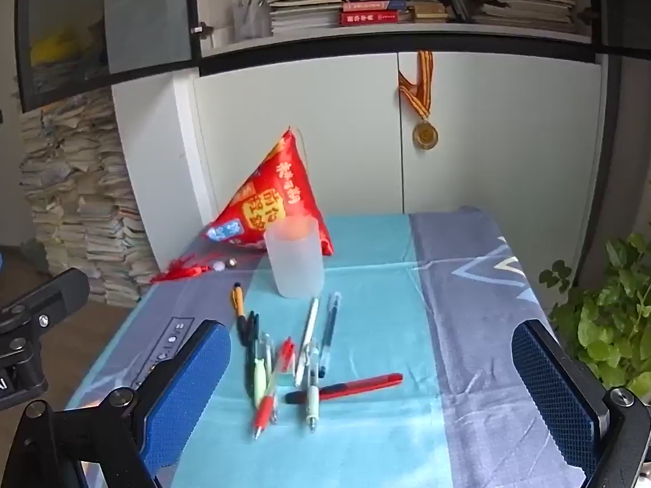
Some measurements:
[request] How big is the frosted plastic cup along its longest side (centimetres)?
[reply] 11.1
[request] How wide is the frosted plastic cup, for grasping purposes (centimetres)?
[reply] 6.8
[request] depth of the frosted plastic cup
Report lengths in centimetres.
[reply] 42.6
[request] camera to the leafy plant at (640,332) distance pls
Report lengths in centimetres.
[reply] 47.4
